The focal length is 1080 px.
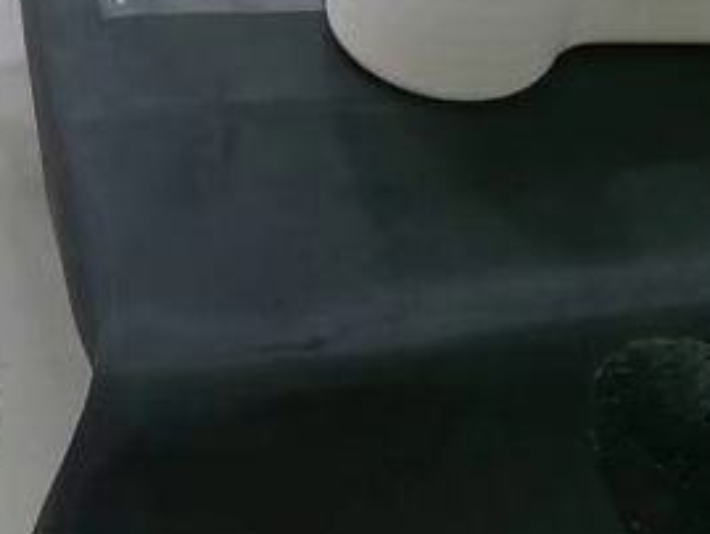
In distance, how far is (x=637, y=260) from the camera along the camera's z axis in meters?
0.221

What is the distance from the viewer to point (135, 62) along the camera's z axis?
234mm

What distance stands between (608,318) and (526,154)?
1.69 inches

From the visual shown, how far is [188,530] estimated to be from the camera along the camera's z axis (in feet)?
0.647

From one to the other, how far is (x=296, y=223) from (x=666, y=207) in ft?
0.258

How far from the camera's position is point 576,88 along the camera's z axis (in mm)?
253

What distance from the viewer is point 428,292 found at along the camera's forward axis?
20.6cm

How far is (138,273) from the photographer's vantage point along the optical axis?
7.66 inches

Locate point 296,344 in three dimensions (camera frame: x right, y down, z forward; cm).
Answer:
(-1.1, 1.4, 19.3)

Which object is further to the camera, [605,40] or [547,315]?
[605,40]

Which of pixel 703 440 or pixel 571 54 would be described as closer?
pixel 703 440

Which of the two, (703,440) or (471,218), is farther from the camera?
(471,218)

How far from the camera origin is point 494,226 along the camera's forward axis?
220 mm

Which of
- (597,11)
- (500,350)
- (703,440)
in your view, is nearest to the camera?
(703,440)

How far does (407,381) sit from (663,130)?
0.300 ft

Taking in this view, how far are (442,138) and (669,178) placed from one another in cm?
4.9

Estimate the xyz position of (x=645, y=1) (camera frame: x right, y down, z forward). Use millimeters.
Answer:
(64, -60, 253)

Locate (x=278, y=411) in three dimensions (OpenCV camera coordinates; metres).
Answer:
(-0.014, 0.026, 0.190)

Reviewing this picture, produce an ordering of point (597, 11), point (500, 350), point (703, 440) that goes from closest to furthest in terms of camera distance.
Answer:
point (703, 440) < point (500, 350) < point (597, 11)

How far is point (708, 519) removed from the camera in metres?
0.085

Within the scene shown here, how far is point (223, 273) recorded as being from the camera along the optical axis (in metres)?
0.198
